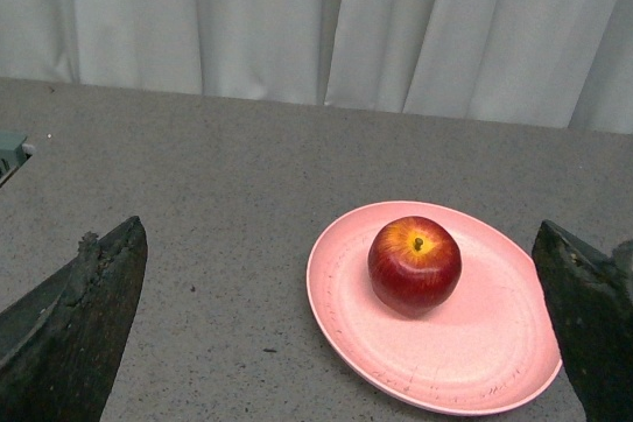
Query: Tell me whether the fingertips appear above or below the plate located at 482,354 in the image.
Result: In the image, the fingertips are above the plate located at 482,354.
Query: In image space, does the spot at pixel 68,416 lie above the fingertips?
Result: No.
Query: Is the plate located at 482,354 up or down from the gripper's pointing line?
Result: Move down.
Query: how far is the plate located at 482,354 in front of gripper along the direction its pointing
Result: About 17.1 cm.
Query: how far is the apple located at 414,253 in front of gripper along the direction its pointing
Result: About 21.6 cm.
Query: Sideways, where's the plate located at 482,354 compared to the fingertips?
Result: From here, 14.9 cm to the right.
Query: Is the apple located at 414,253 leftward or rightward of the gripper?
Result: Right!
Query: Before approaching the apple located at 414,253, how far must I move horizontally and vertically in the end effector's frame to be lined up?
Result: Move the gripper 9.2 cm to the right and 20.5 cm down.
